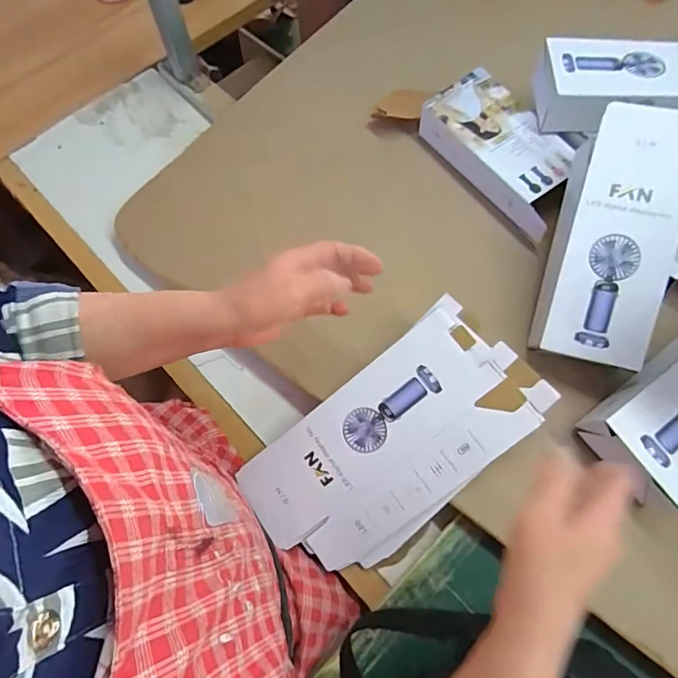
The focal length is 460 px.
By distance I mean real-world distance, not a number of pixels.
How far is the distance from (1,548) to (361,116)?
2.043ft

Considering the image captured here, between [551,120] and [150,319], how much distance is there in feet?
1.646

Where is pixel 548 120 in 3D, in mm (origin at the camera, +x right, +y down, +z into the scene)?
(248, -259, 549)

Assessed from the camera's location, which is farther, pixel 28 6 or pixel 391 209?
pixel 28 6

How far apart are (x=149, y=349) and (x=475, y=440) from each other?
307 millimetres

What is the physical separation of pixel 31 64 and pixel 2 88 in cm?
6.3

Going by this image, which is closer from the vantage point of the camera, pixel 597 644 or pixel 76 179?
pixel 597 644

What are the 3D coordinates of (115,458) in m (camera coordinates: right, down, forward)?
(-0.119, 0.063, 0.246)

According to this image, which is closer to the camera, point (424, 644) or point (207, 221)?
point (424, 644)

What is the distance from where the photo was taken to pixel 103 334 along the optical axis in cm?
35.0

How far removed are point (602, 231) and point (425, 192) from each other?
0.846 ft

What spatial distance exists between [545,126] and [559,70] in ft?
0.192

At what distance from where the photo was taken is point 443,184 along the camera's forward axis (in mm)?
638

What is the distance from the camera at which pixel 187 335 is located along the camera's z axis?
14.16 inches

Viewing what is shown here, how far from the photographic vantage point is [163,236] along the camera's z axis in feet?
1.995

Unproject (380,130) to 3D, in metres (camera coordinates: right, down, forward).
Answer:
(0.057, -0.287, 0.638)

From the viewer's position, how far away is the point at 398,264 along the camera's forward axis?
27.44 inches

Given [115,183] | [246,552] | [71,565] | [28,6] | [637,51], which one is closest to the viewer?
[71,565]

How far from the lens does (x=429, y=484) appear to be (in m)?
0.456

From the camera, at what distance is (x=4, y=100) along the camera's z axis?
2.453ft

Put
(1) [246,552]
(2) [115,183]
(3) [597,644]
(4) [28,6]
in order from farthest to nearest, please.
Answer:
(4) [28,6] > (2) [115,183] > (3) [597,644] > (1) [246,552]

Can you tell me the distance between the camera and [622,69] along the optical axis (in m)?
0.526

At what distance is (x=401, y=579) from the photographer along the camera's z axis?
468 millimetres
